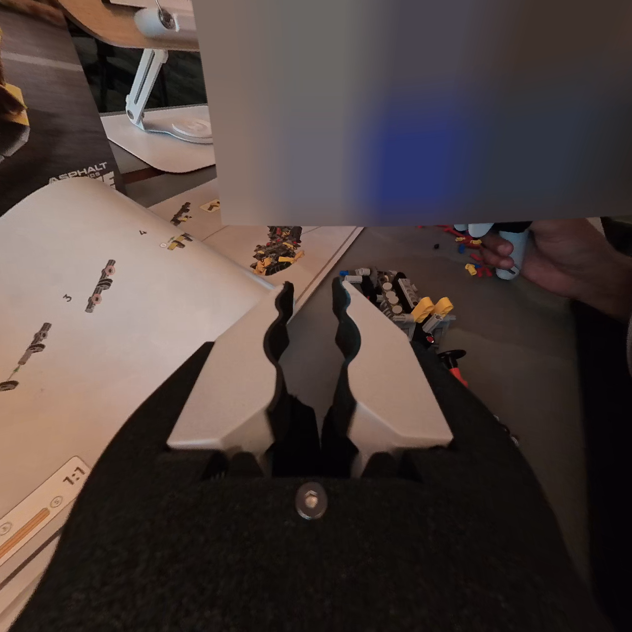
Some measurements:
Out of the surface at [246, 420] and the surface at [528, 361], which one is the farther away?
Answer:
The surface at [528, 361].
Pick the farther one: the surface at [625, 408] or the surface at [201, 273].
Answer:
The surface at [625, 408].
Find the distance between the surface at [595, 310] and the camera. Roughly is fine. Write numbers in words.
Answer:
Thirty-two centimetres.
How far off is the surface at [201, 273] from the surface at [523, 369]? Roughly is fine. Write numbers in words.
Answer:
Thirty centimetres.
